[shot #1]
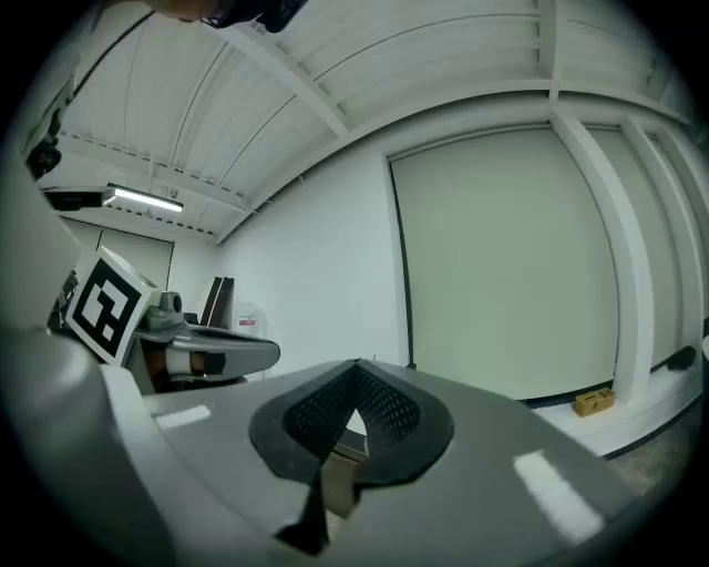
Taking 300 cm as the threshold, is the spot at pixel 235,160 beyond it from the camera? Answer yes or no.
no
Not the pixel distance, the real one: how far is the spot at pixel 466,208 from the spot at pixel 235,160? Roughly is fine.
234 cm
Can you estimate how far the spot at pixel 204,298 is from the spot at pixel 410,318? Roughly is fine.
302 cm
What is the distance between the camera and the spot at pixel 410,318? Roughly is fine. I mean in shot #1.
109 cm
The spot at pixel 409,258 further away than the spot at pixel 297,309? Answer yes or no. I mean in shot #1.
no
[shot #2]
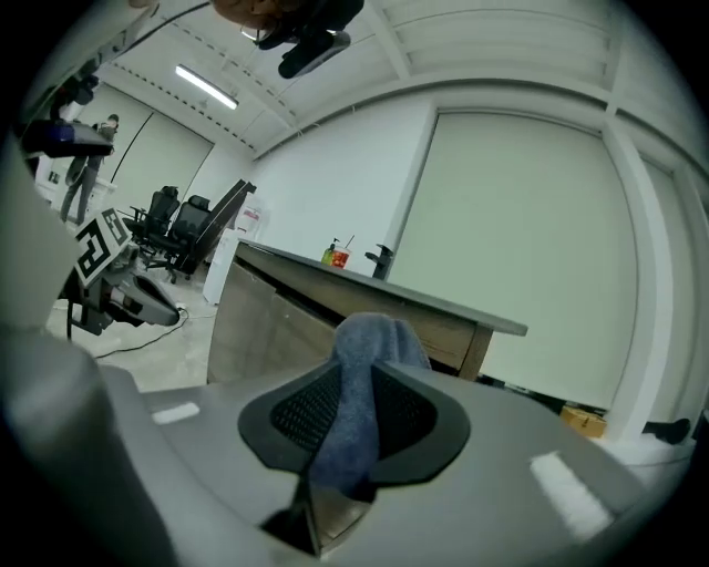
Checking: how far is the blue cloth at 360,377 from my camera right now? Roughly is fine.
10 cm
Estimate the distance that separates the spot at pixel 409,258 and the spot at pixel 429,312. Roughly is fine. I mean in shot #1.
39 cm
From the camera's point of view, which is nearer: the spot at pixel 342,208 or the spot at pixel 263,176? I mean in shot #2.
the spot at pixel 342,208
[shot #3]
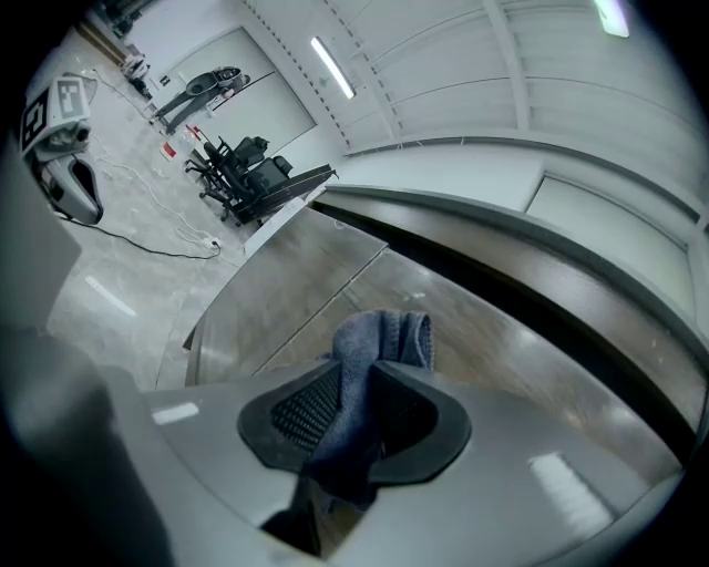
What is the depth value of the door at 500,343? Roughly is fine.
8 cm
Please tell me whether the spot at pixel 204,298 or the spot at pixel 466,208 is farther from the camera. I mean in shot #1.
the spot at pixel 204,298
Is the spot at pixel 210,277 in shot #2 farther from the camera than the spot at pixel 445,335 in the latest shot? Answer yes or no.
yes
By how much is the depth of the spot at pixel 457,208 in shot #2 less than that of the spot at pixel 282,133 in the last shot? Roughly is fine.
179 cm
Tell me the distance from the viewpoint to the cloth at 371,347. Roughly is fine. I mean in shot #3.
10 cm
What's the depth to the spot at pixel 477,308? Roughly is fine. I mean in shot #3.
10 cm
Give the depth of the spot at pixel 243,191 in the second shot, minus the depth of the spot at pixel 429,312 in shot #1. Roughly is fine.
113 cm
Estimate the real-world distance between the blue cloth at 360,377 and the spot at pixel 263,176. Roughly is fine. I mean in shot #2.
326 cm
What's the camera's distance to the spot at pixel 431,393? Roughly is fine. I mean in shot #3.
6 cm
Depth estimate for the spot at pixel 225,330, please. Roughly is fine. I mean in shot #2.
47 cm
